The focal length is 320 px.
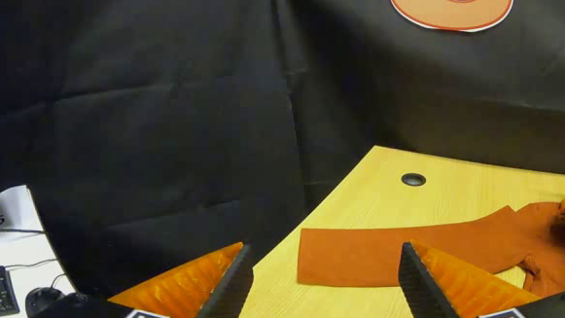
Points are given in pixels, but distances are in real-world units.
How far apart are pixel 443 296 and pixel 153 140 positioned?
644 millimetres

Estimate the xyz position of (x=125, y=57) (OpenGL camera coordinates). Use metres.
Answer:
(-0.329, 0.218, -0.549)

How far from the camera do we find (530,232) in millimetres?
391

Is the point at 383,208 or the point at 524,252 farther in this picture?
the point at 383,208

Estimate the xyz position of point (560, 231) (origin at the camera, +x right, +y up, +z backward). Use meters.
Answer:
(0.471, -0.171, -0.369)

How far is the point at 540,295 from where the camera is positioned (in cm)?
27.3

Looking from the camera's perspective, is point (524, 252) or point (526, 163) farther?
point (526, 163)

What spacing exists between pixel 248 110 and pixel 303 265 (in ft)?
1.471

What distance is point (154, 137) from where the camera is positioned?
24.84 inches

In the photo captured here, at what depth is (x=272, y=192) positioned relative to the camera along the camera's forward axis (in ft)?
2.698

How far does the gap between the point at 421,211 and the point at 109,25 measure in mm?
726

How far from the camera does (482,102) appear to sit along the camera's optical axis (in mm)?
561

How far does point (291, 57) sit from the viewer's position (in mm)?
738

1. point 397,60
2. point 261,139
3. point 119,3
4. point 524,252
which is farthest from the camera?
point 261,139

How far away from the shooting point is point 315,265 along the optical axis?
0.405 m

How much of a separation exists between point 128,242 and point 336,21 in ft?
2.537

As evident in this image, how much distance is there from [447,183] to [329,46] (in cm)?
46.0

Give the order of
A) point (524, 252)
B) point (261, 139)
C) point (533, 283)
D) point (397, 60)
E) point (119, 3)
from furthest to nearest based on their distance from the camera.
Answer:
point (261, 139) > point (397, 60) > point (119, 3) > point (524, 252) > point (533, 283)

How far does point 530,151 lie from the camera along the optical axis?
542mm

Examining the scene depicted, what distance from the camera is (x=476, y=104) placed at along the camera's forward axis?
0.572 m

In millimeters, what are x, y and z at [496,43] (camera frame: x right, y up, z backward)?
(439, 263, -489)

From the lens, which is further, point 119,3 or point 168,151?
point 168,151

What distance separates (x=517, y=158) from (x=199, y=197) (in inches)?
29.77
